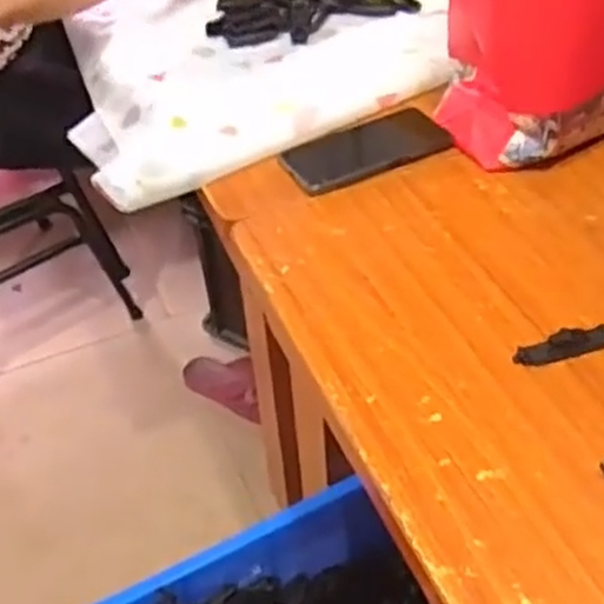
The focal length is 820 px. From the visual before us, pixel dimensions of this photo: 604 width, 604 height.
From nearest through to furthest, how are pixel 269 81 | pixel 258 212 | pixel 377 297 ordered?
pixel 377 297 < pixel 258 212 < pixel 269 81

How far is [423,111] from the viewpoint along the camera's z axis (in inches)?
33.47

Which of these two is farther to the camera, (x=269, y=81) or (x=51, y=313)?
(x=51, y=313)

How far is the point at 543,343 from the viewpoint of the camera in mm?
625

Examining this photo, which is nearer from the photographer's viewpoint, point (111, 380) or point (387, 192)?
point (387, 192)

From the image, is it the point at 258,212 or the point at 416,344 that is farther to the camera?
the point at 258,212

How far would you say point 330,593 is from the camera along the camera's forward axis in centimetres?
88.7

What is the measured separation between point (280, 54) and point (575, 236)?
435 millimetres

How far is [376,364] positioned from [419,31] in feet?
1.714

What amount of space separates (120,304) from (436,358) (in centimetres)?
96.6

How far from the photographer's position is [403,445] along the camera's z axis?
1.893ft

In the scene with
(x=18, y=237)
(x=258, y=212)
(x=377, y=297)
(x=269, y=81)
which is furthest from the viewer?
(x=18, y=237)

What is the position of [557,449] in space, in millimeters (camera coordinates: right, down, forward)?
(177, 102, 564)

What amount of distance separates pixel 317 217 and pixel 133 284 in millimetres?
869

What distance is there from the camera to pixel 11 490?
1.245 m

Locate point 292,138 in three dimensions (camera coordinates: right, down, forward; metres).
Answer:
(-0.009, -0.164, 0.818)

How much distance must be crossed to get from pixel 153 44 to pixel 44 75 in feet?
0.837

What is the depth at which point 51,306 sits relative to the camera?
59.81 inches

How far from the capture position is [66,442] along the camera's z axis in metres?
1.299

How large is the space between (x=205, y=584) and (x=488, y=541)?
40.3 centimetres

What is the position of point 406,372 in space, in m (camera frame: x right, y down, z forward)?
(0.080, 0.054, 0.623)

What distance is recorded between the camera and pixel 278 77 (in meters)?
0.912

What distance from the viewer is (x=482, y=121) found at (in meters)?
0.793
